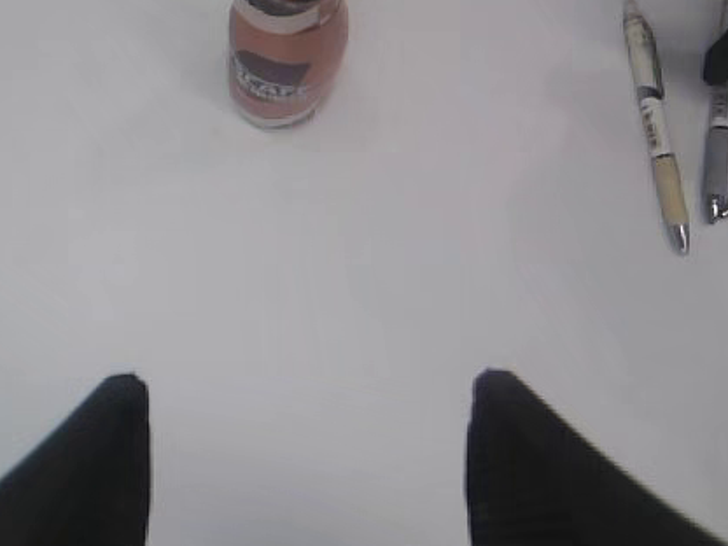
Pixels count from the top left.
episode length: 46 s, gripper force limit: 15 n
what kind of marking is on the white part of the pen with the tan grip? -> small dark printed lettering
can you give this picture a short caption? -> gripper over a white table with pens and a drink container
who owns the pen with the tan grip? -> can't tell from the photo
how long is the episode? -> the episode is 46 seconds long.
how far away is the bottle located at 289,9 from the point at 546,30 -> Just about 207 mm.
